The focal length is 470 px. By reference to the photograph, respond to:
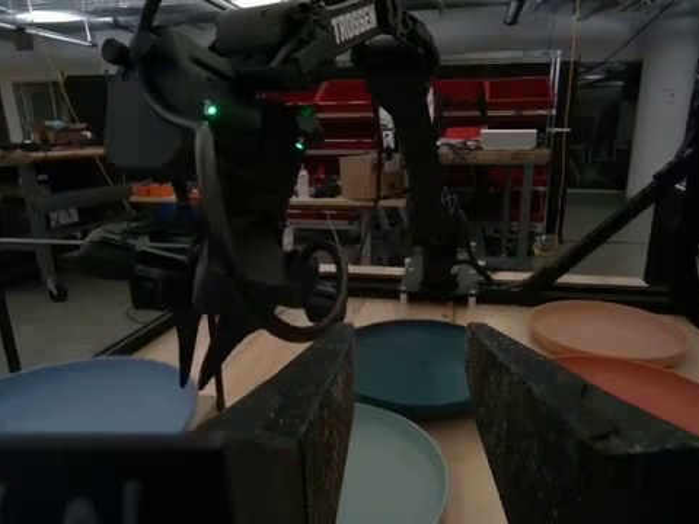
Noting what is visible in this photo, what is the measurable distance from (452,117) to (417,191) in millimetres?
2499

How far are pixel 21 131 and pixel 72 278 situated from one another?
180.8 centimetres

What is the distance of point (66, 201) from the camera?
3.455 meters

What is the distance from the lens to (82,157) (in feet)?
12.027

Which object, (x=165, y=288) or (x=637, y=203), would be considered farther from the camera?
(x=637, y=203)

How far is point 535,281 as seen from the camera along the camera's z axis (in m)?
0.714

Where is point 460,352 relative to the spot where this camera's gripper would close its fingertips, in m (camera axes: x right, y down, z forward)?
(0.118, 0.090, 0.452)

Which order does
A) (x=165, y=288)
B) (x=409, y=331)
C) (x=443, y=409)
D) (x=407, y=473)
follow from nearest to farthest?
1. (x=165, y=288)
2. (x=407, y=473)
3. (x=443, y=409)
4. (x=409, y=331)

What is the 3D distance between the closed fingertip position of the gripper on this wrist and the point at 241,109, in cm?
21.0

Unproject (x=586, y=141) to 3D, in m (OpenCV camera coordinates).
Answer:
(2.107, -1.070, 4.077)

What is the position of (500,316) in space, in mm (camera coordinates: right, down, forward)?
(222, 80, 682)

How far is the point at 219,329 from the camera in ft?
1.113

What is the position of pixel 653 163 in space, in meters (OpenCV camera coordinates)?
(2.631, -0.853, 3.925)

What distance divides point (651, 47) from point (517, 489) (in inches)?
189.98

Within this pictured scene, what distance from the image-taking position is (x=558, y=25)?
3.828 metres

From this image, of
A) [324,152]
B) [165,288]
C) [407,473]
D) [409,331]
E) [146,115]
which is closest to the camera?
[146,115]

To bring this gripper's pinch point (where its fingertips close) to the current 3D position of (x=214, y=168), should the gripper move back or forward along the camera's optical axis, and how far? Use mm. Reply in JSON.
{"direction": "forward", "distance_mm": 157}

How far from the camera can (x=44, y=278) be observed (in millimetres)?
3586

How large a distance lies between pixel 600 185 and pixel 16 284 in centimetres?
503.8

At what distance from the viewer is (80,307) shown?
3365 millimetres

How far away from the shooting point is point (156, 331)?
659 mm

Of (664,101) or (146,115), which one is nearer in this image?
(146,115)

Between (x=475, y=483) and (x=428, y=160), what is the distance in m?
0.403

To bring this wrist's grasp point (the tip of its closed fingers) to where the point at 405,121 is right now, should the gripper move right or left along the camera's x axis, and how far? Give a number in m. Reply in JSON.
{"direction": "right", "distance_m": 0.053}

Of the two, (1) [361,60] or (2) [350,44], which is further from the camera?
(1) [361,60]

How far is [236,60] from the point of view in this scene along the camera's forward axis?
29.7cm

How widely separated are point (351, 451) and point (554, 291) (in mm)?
463
